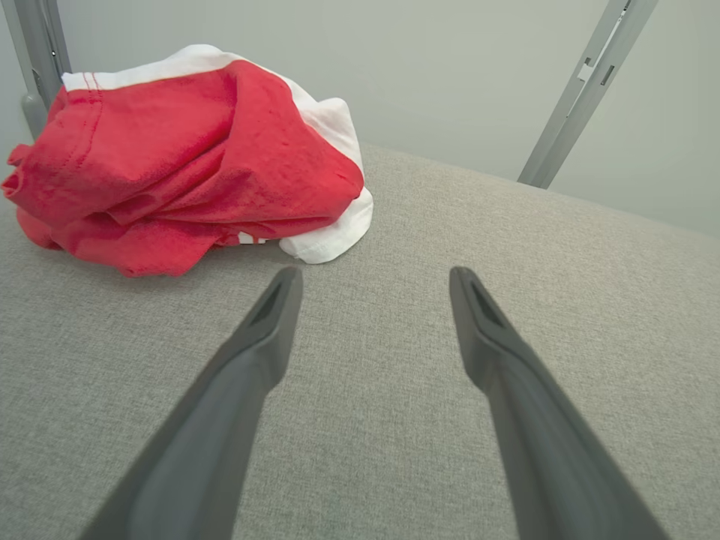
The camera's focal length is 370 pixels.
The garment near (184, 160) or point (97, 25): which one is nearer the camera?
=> the garment near (184, 160)
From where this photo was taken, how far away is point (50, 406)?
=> 179 mm
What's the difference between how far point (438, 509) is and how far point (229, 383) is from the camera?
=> 112 mm
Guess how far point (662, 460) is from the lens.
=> 216 mm
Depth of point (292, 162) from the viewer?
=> 215 mm
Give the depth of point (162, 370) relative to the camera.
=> 200 mm
